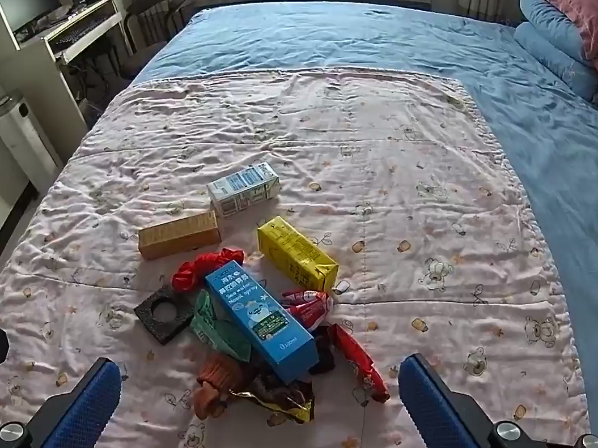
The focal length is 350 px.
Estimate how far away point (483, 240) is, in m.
0.471
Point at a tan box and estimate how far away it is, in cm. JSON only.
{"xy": [198, 230], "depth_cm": 51.0}
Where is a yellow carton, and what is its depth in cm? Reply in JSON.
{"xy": [295, 256], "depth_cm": 44.8}
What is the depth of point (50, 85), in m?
1.264
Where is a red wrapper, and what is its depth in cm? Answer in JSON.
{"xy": [368, 376], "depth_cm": 36.4}
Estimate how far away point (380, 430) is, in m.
0.354
